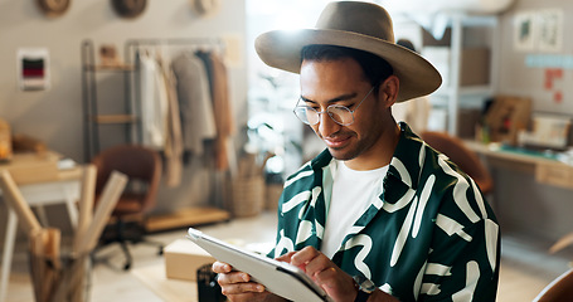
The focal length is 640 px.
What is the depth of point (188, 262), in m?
2.285
